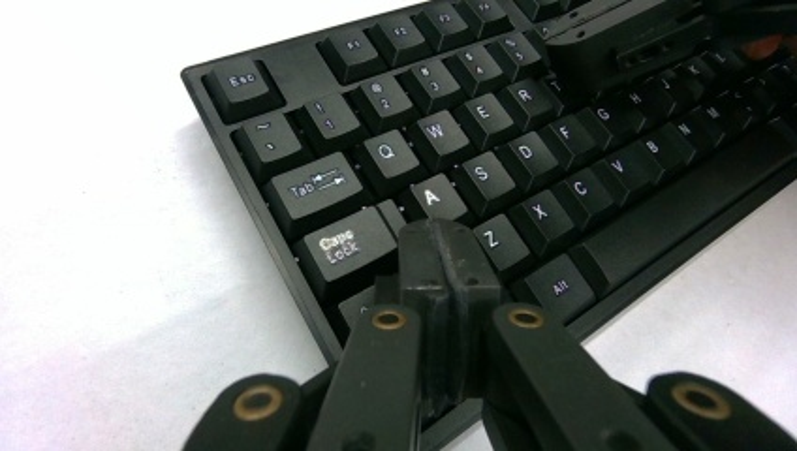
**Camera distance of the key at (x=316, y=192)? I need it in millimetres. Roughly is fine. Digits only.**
111

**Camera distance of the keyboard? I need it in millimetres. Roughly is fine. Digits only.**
128

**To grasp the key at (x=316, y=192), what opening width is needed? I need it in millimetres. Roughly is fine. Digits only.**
17

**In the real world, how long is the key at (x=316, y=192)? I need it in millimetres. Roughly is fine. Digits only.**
25

